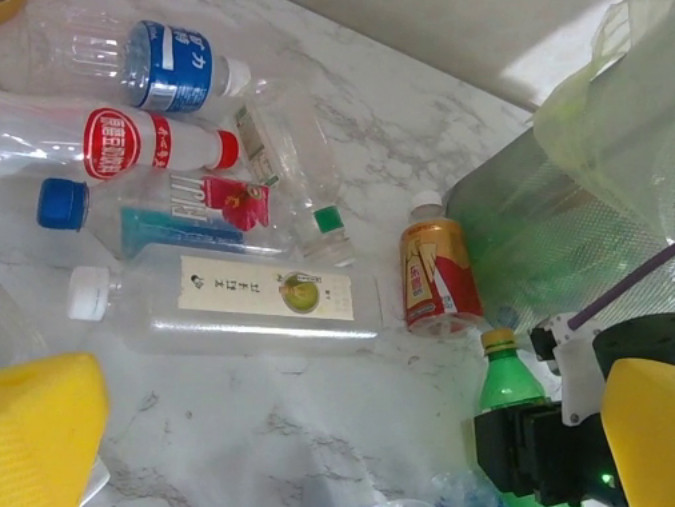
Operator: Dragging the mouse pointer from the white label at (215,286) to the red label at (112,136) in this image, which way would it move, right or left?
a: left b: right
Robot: a: left
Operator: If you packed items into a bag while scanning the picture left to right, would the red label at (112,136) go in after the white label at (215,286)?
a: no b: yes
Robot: a: no
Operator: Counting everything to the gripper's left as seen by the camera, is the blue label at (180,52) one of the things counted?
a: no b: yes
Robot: b: yes
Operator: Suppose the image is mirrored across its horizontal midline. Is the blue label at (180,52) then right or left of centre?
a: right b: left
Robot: b: left
